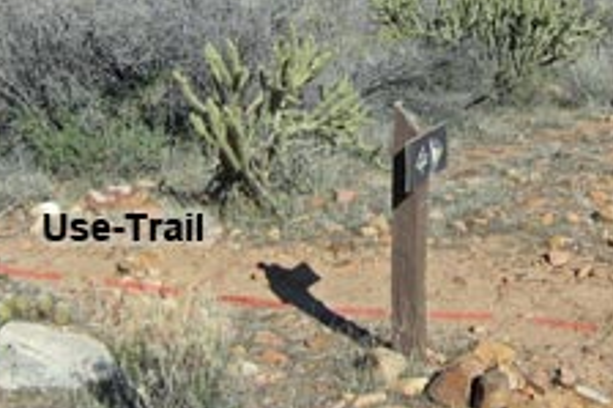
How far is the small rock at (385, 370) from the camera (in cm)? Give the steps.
Opposite edges: (362, 366), (408, 366)
Physical span ≈ 20.4 cm
Span in the image = 408 - 362 = 46 px
Focal length ≈ 1090 px
Distance from the camera = focal length × physical span / span in the image = 1090 × 20.4 / 46 = 483.4 cm
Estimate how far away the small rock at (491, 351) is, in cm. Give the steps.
Opposite edges: (472, 355), (513, 349)
Physical span ≈ 19.0 cm
Span in the image = √((513 - 472)² + (355 - 349)²) = 41 px
Distance from the camera = focal length × physical span / span in the image = 1090 × 19.0 / 41 = 505.1 cm
